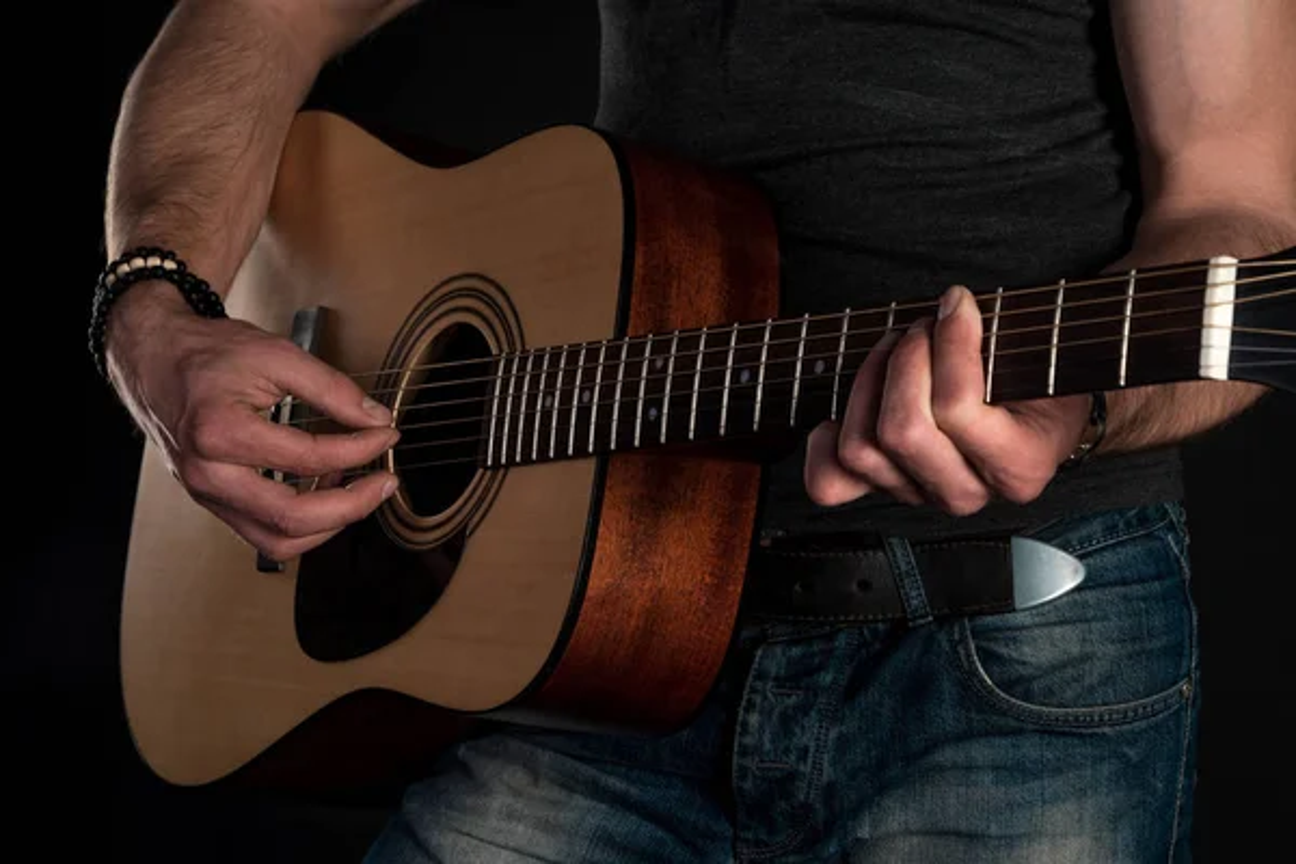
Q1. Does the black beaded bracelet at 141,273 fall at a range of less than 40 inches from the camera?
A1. No

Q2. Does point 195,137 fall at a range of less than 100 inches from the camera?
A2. Yes

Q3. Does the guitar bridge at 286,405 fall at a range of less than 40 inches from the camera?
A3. No

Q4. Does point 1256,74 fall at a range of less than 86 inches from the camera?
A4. Yes

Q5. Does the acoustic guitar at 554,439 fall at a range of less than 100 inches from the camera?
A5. Yes

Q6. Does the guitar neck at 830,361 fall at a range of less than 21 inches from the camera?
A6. No

